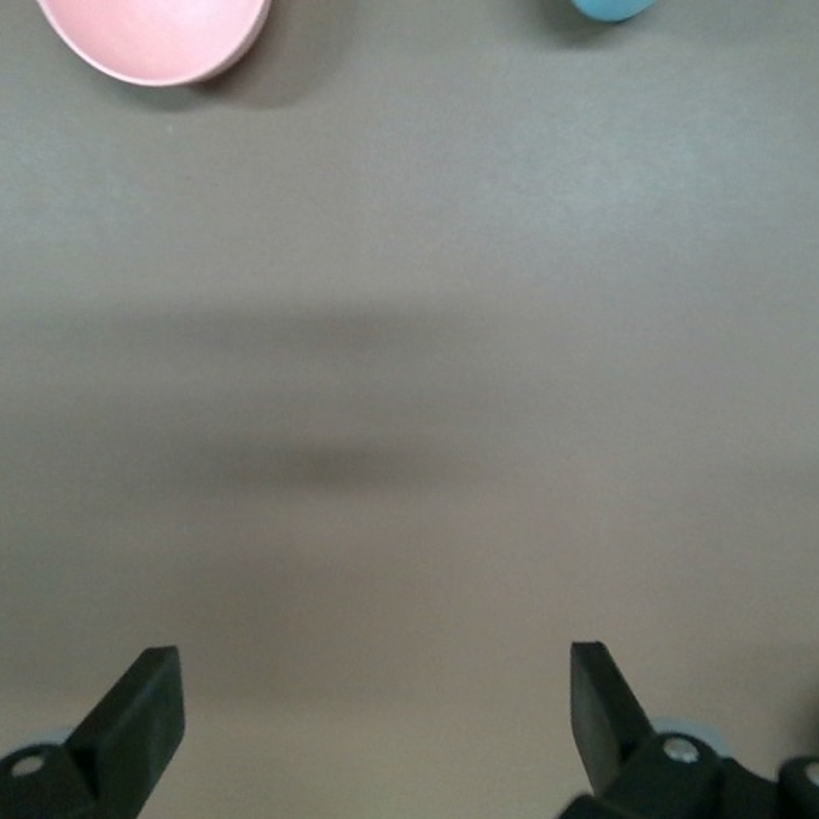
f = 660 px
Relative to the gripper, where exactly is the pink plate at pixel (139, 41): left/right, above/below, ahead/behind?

left by 0.154 m, up by 0.251 m, forward by 0.254 m

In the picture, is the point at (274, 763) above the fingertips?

no

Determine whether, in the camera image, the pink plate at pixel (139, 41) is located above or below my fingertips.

above

